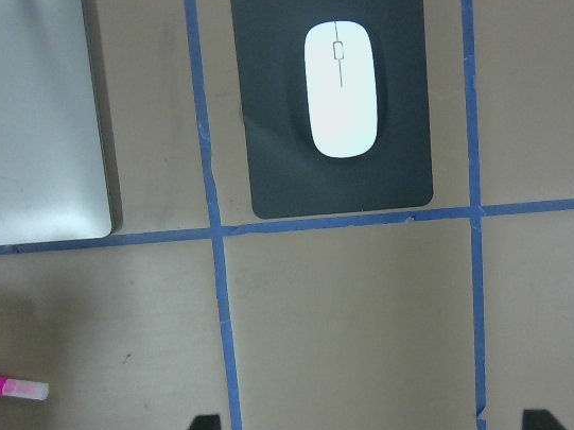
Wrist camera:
In the robot's wrist image, does the tool tip move up or down to aim at the white mouse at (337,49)?
=> Up.
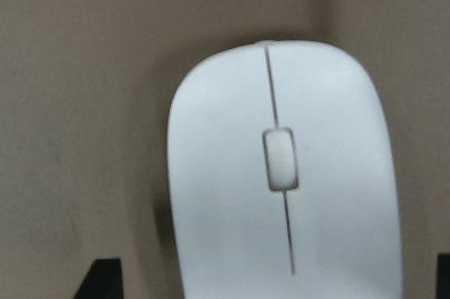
In the robot's wrist image, does the tool tip move up or down to aim at the white mouse?
=> Up.
